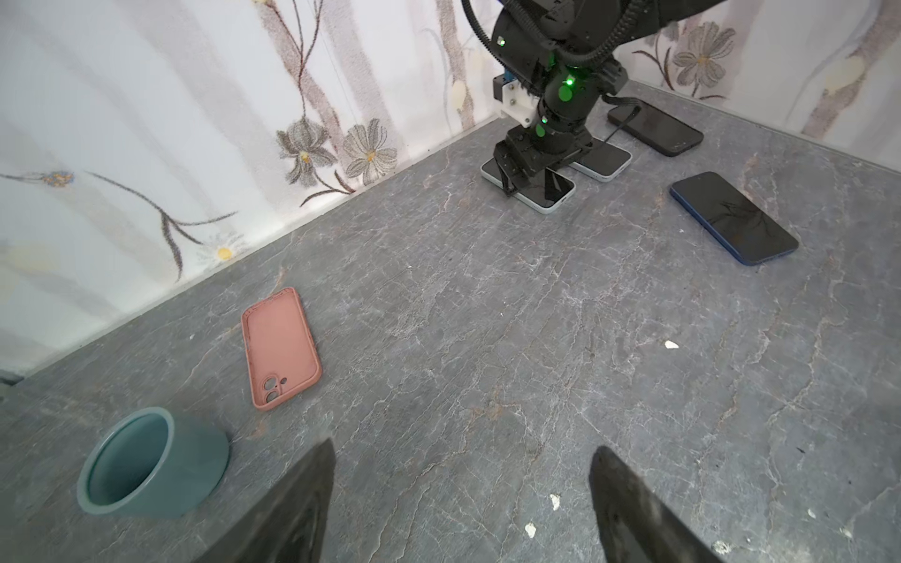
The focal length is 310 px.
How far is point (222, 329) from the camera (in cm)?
42.4
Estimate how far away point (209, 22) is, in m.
0.37
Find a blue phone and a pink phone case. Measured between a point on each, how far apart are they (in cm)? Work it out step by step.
Blue phone: at (733, 217), depth ≈ 40.6 cm
Pink phone case: at (281, 349), depth ≈ 38.9 cm
Difference across the image ≈ 59.5 cm
Depth difference = 40.6 - 38.9 = 1.7 cm
Total distance = √(difference across the image² + depth difference²) = √(59.5² + 1.7²) = 59.5 cm
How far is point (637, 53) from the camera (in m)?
0.70
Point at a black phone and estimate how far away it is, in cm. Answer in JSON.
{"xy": [658, 128], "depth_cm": 52.8}
